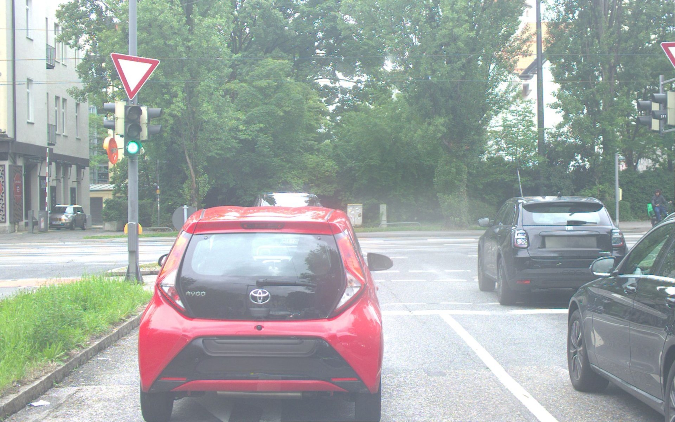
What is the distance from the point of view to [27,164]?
5926cm

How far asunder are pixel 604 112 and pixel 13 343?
2035 inches

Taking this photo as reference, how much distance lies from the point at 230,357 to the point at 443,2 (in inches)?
1789

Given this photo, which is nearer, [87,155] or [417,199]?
[417,199]

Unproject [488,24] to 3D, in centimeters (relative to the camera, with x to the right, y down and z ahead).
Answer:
(648, -766, 5109)

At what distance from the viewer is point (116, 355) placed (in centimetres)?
1136

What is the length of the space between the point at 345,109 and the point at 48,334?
208 feet

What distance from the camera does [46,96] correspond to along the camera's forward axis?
2488 inches

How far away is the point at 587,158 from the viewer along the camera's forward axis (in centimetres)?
5980

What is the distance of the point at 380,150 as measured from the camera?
6028 cm

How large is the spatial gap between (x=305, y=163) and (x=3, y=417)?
5100 cm

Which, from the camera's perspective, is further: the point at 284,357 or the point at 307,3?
the point at 307,3

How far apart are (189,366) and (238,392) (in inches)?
13.8

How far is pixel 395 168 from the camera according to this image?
58.8 meters

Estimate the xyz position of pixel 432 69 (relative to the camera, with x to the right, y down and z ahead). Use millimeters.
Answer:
(3908, -5468, 48348)

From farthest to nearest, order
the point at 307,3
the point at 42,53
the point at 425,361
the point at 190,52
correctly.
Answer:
1. the point at 307,3
2. the point at 42,53
3. the point at 190,52
4. the point at 425,361

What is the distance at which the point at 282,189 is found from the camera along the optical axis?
190ft

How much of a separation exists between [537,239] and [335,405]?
908 centimetres

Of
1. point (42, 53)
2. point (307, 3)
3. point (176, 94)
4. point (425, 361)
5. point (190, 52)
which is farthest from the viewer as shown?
point (307, 3)

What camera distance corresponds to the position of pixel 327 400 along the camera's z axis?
7.48 metres

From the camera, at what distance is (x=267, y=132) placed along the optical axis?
57.3m

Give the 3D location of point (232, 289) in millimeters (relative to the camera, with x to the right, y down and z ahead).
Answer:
(-647, 521, 7600)

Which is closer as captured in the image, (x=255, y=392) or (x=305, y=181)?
(x=255, y=392)
